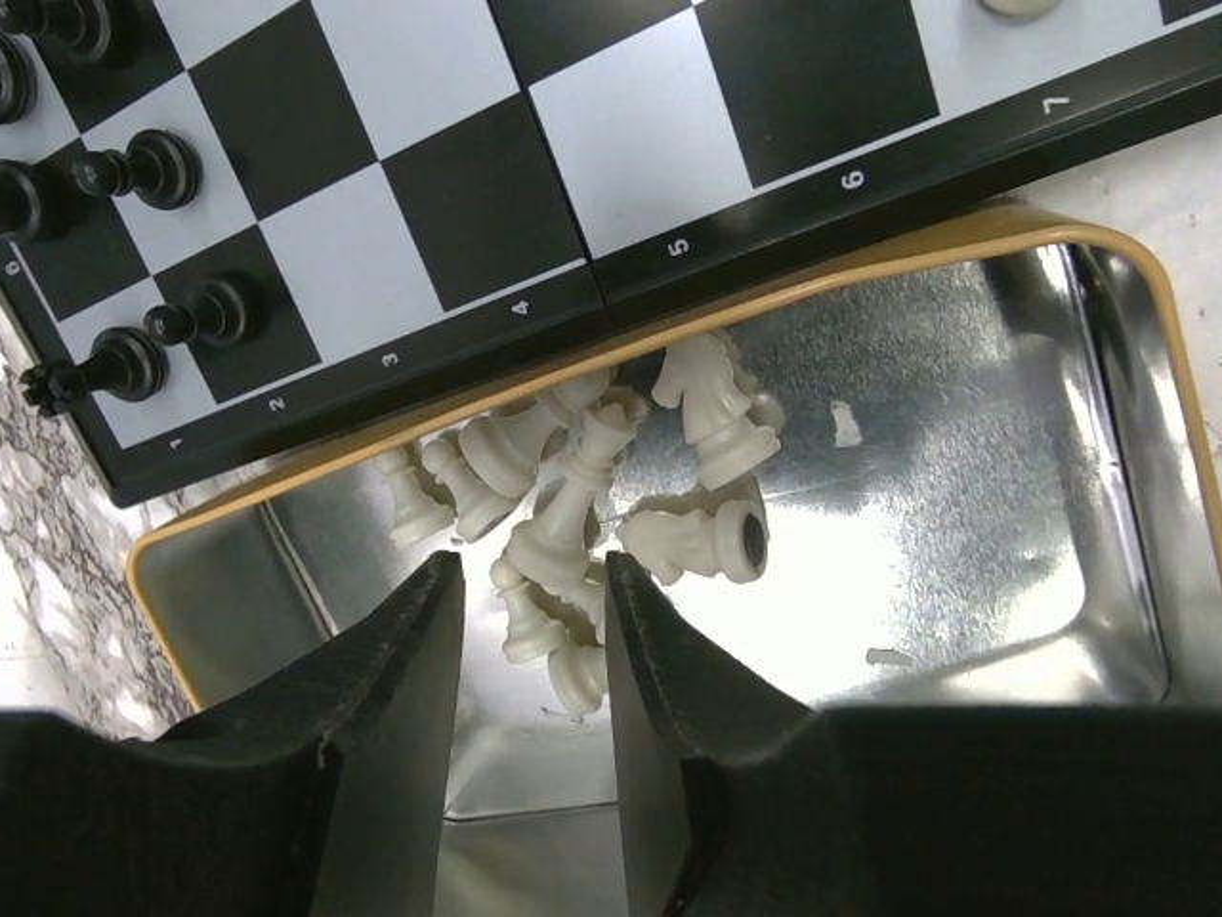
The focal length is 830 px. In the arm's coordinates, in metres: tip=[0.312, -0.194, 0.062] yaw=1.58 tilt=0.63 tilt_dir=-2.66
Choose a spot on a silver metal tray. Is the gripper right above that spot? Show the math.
Silver metal tray: pixel (995, 558)
Where the gripper would land: (584, 511)
Offset right in the picture ≈ 0.084 m
Offset up in the picture ≈ -0.006 m
Picture right, in the arm's axes = (cos(yaw), sin(yaw)) = (cos(1.58), sin(1.58)) = (-0.009, 1.000)
Picture up, in the arm's axes = (-sin(yaw), cos(yaw)) = (-1.000, -0.009)
Move = offset right · picture right + offset up · picture up = 0.084 · (-0.009, 1.000) + (-0.006) · (-1.000, -0.009) = (0.005, 0.084) m
Target = tip + move = (0.312, -0.194) + (0.005, 0.084) = (0.317, -0.110) m
Distance to move = √(0.005² + 0.084²) = 0.084 m
Lined up (within 0.02 m)? 0.084 ≥ 0.02, so no
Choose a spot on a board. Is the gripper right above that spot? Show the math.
Board: pixel (512, 172)
Where the gripper would land: (584, 511)
Offset right in the picture ≈ -0.012 m
Offset up in the picture ≈ 0.069 m
Picture right, in the arm's axes = (cos(yaw), sin(yaw)) = (cos(1.58), sin(1.58)) = (-0.009, 1.000)
Picture up, in the arm's axes = (-sin(yaw), cos(yaw)) = (-1.000, -0.009)
Move = offset right · picture right + offset up · picture up = -0.012 · (-0.009, 1.000) + 0.069 · (-1.000, -0.009) = (-0.069, -0.013) m
Target = tip + move = (0.312, -0.194) + (-0.069, -0.013) = (0.243, -0.207) m
Distance to move = √((-0.069)² + (-0.013)²) = 0.070 m
Lined up (within 0.02 m)? 0.070 ≥ 0.02, so no
